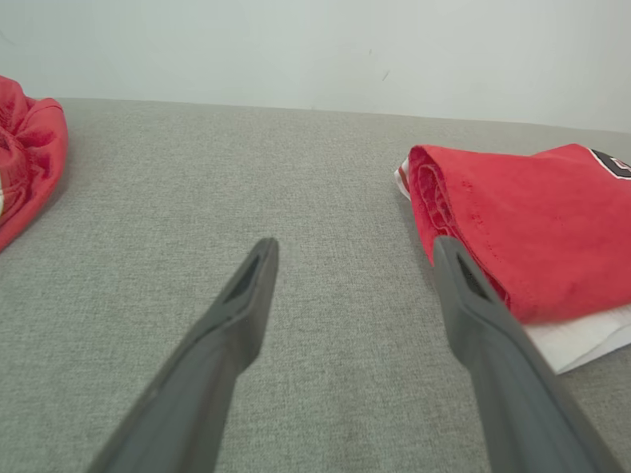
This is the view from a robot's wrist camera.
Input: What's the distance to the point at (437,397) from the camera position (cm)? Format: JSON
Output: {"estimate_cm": 17}
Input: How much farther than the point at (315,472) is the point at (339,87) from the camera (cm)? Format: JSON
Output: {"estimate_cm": 48}
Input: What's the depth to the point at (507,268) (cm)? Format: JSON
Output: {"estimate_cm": 18}
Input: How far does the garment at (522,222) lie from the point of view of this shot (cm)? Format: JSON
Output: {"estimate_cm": 20}
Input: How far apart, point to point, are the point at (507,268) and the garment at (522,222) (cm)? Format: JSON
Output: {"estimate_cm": 4}
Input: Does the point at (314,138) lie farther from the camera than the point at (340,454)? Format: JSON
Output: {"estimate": true}
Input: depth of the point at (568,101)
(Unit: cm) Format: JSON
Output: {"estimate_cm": 67}
